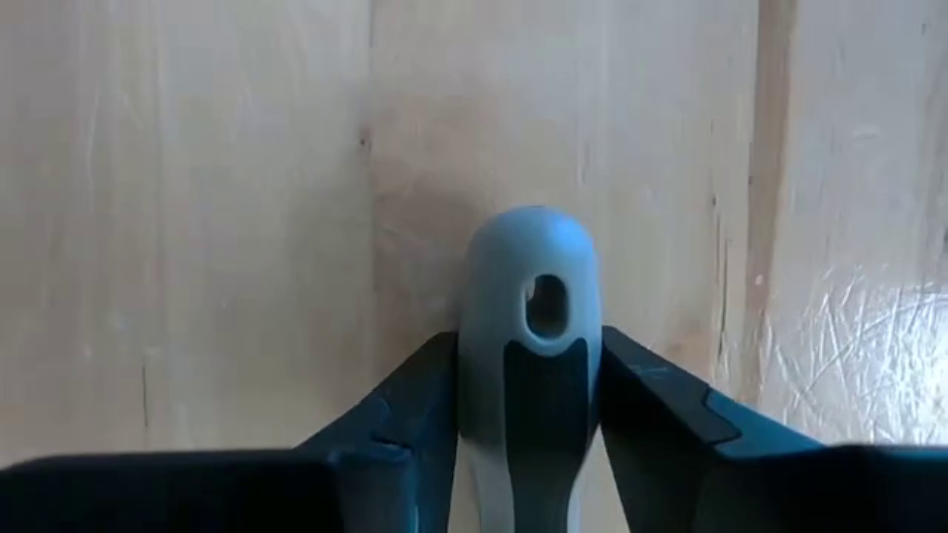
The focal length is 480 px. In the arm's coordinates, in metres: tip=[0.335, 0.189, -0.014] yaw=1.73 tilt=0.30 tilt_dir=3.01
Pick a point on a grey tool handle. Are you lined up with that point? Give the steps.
Grey tool handle: at (531, 308)
Spot straight below the gripper: (528, 348)
Offset right in the image ≈ -0.004 m
Offset up in the image ≈ 0.013 m
Image right, in the arm's axes = (cos(yaw), sin(yaw)) = (cos(1.73), sin(1.73)) = (-0.159, 0.987)
Image up, in the arm's axes = (-sin(yaw), cos(yaw)) = (-0.987, -0.159)
Move = offset right × image right + offset up × image up = -0.004 × (-0.159, 0.987) + 0.013 × (-0.987, -0.159) = (-0.012, -0.006) m
Goal = tip + move = (0.335, 0.189) + (-0.012, -0.006) = (0.323, 0.183) m
Distance to move = √((-0.012)² + (-0.006)²) = 0.013 m
Lined up (within 0.02 m)? 0.013 < 0.02, so yes
